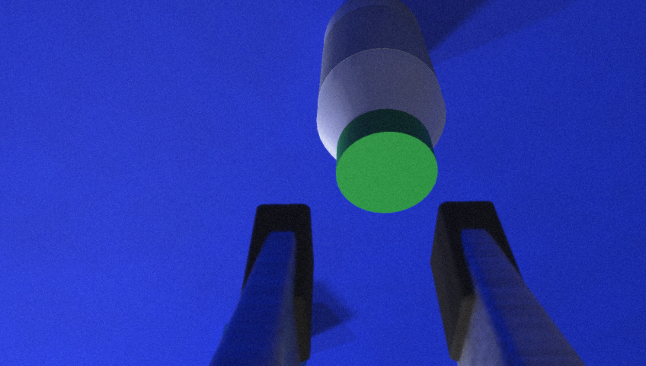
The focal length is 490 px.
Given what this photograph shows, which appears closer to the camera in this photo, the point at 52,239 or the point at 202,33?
the point at 202,33

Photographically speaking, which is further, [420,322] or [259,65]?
[420,322]

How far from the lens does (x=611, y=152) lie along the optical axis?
255 millimetres

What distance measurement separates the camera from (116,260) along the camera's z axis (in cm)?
32.1

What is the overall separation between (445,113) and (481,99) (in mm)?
85

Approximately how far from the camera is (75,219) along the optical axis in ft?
0.984

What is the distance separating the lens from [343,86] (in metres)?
0.156

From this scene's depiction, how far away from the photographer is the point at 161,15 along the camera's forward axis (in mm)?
220

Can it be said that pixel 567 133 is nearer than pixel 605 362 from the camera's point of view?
Yes

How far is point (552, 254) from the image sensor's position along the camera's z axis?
0.302 meters

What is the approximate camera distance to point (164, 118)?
0.253m

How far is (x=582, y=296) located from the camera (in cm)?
32.5

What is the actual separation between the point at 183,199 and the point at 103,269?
9.1 cm

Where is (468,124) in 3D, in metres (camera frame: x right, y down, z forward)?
(0.074, -0.030, 0.248)

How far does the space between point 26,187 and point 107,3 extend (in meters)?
0.133

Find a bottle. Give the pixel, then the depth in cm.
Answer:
(379, 105), 14.7 cm

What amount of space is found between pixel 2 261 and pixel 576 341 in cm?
40.6

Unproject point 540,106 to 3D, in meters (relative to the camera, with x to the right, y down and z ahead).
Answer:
(0.108, -0.038, 0.240)
